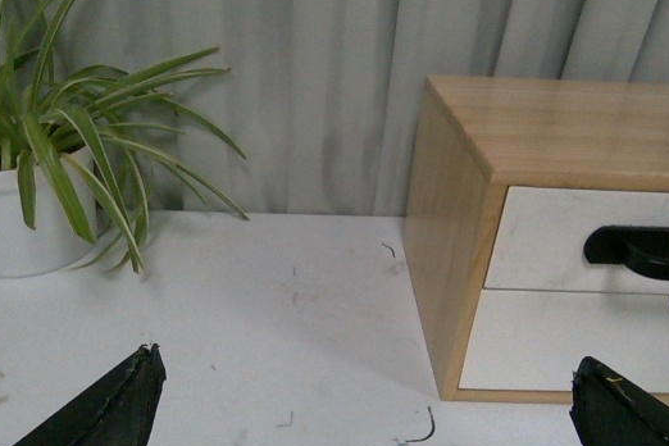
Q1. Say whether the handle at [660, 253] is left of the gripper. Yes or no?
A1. no

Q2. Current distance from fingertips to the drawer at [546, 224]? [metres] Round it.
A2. 0.28 metres

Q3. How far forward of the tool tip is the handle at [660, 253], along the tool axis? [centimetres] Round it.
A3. 20 centimetres

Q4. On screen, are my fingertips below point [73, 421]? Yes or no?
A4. no

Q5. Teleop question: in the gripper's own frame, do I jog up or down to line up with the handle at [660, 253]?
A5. down

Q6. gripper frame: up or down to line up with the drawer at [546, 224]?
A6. down

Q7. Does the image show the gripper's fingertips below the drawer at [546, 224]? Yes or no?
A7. yes

